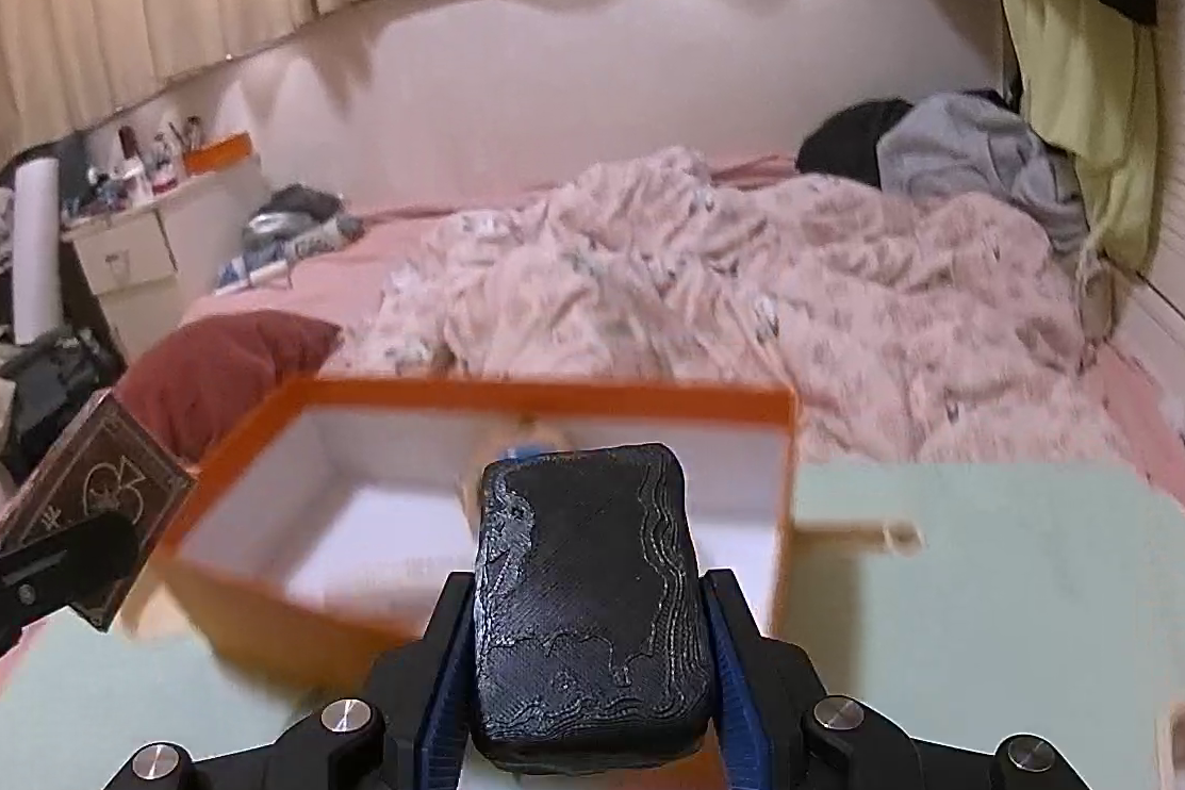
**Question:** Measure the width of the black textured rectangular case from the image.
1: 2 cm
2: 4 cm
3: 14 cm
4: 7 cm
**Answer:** 2

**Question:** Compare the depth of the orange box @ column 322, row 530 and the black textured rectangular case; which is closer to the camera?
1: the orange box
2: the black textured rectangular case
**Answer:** 2

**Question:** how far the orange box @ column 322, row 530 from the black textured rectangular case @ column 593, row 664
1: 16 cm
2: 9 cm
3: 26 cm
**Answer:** 3

